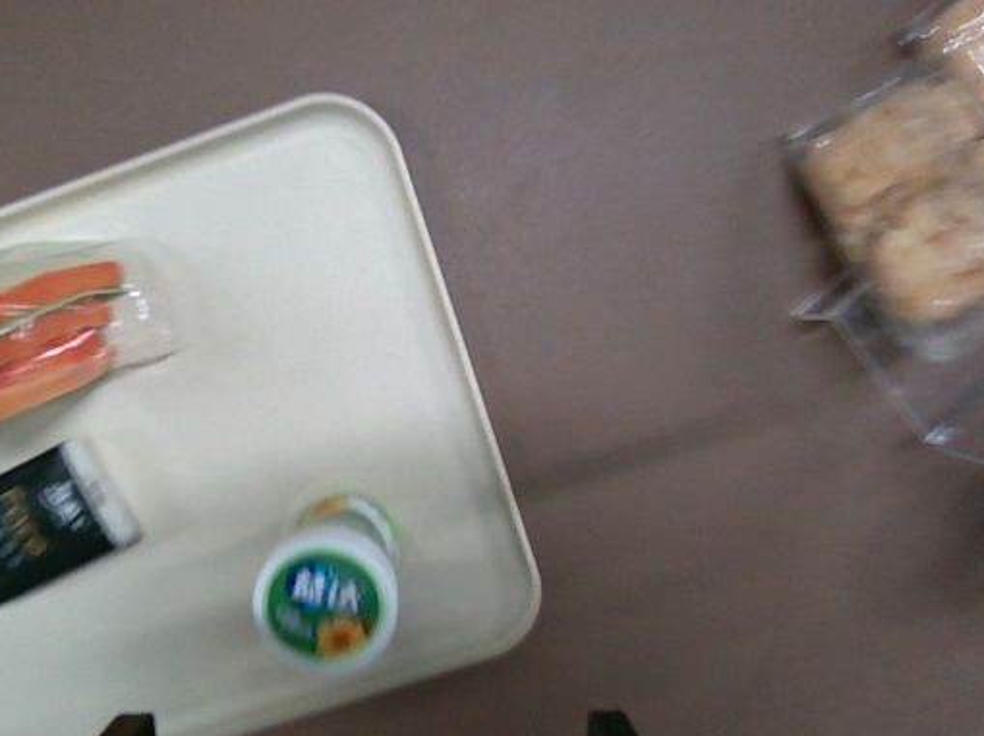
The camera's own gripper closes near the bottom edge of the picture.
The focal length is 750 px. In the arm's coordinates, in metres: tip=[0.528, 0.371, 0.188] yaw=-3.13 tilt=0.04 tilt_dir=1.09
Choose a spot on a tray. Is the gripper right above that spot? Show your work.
Tray: pixel (437, 493)
Going straight down, the gripper lands at: (415, 507)
Gap right in the picture: about 0.011 m
Gap up in the picture: about 0.007 m
Picture right, in the arm's axes = (cos(yaw), sin(yaw)) = (cos(-3.13), sin(-3.13)) = (-1.000, -0.012)
Picture up, in the arm's axes = (-sin(yaw), cos(yaw)) = (0.012, -1.000)
Move = gap right * picture right + gap up * picture up = 0.011 * (-1.000, -0.012) + 0.007 * (0.012, -1.000) = (-0.011, -0.007) m
Target = tip + move = (0.528, 0.371) + (-0.011, -0.007) = (0.517, 0.364) m
Distance to move = sqrt((-0.011)^2 + (-0.007)^2) = 0.013 m
Lined up (within 0.02 m)? 0.013 < 0.02, so yes
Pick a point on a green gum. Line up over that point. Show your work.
Green gum: pixel (325, 601)
Going straight down, the gripper lands at: (415, 507)
Gap right in the picture: about -0.028 m
Gap up in the picture: about -0.013 m
Picture right, in the arm's axes = (cos(yaw), sin(yaw)) = (cos(-3.13), sin(-3.13)) = (-1.000, -0.012)
Picture up, in the arm's axes = (-sin(yaw), cos(yaw)) = (0.012, -1.000)
Move = gap right * picture right + gap up * picture up = -0.028 * (-1.000, -0.012) + (-0.013) * (0.012, -1.000) = (0.028, 0.013) m
Target = tip + move = (0.528, 0.371) + (0.028, 0.013) = (0.556, 0.384) m
Distance to move = sqrt(0.028^2 + 0.013^2) = 0.031 m
Lined up before the move (within 0.02 m)? 0.031 >= 0.02, so no
